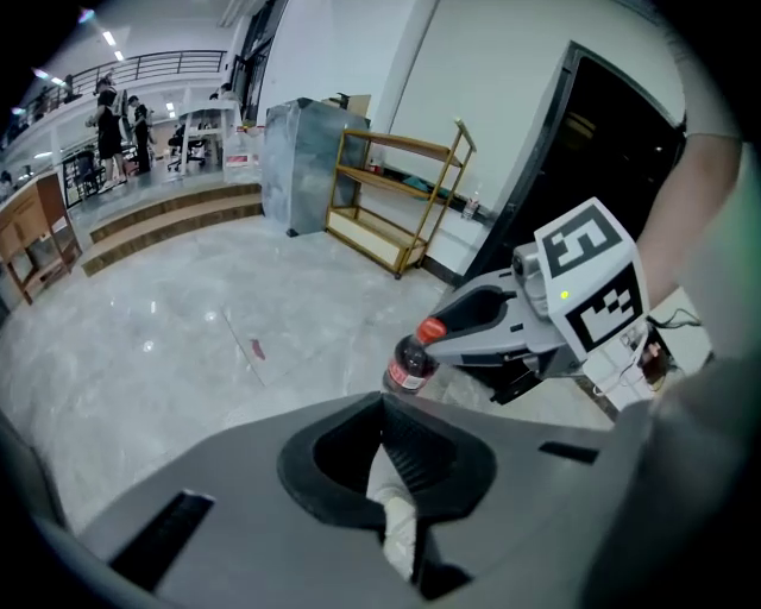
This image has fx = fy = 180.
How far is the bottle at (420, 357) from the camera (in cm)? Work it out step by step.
Actual size ~ 5.2 cm
Edges: (395, 347), (437, 364)
Size in pixels = sqrt((437 - 395)**2 + (364 - 347)**2) = 45 px
Depth = focal length * actual size / size in pixels = 180 * 5.2 / 45 = 20.8 cm
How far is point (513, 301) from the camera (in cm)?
13.7
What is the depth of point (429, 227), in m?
1.06
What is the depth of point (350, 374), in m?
0.54
